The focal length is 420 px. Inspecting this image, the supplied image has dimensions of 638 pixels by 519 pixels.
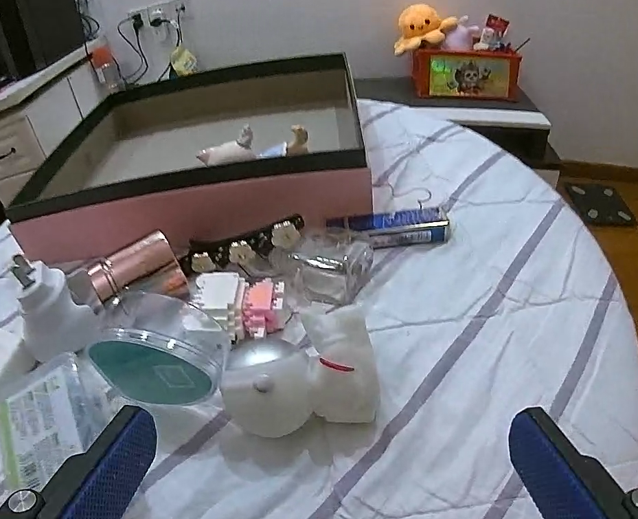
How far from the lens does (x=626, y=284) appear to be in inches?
43.11

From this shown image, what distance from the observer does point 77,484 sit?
0.222ft

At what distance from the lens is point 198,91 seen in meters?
0.442

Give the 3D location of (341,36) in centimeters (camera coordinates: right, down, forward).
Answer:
(7.2, -76.3, 130.9)

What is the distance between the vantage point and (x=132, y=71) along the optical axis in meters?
1.390

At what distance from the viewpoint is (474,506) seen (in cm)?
14.2

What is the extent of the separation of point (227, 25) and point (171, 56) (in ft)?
0.774

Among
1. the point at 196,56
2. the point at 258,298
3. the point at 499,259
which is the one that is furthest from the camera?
the point at 196,56

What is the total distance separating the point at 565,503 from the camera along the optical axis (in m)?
0.068

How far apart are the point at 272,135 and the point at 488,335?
0.286m

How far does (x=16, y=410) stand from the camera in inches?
6.46

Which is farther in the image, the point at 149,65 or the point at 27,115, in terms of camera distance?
the point at 149,65

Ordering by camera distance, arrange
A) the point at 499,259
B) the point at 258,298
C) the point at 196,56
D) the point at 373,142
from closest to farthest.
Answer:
the point at 258,298
the point at 499,259
the point at 373,142
the point at 196,56

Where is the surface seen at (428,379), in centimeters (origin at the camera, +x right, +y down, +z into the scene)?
(5.2, 5.7, 19.2)

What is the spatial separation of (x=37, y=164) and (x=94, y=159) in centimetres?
93.2

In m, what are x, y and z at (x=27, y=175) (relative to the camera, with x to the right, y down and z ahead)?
(-0.917, -0.282, 1.093)

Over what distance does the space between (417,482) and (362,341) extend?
2.56 inches

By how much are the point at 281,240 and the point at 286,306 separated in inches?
1.47

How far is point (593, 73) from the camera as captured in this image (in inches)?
49.37

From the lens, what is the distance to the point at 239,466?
0.559ft

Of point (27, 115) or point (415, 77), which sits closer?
point (27, 115)

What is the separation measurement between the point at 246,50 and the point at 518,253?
1384 mm

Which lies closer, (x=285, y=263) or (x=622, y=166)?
(x=285, y=263)
